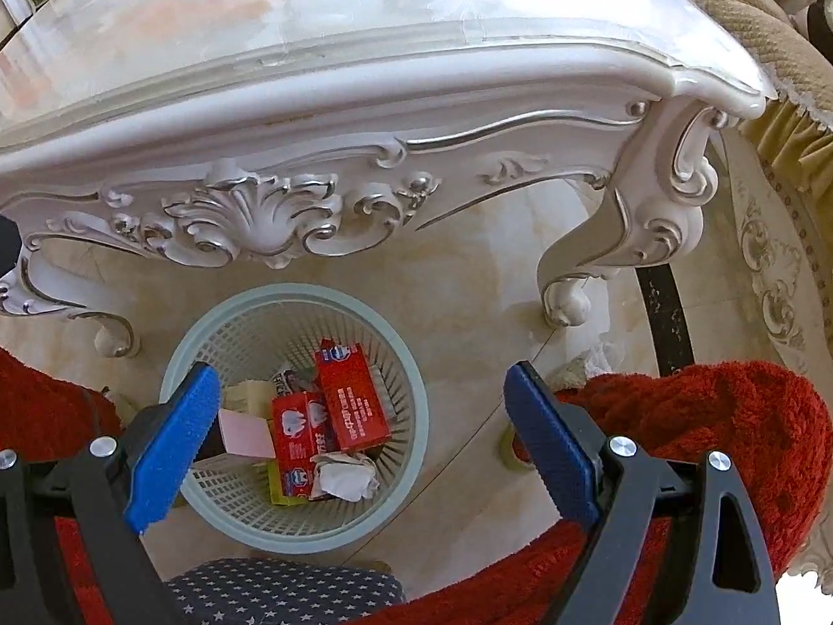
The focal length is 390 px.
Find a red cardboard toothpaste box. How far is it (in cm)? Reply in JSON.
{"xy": [345, 381], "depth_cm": 35.2}
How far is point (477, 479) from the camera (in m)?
0.452
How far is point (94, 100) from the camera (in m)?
0.145
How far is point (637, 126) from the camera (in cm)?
22.3
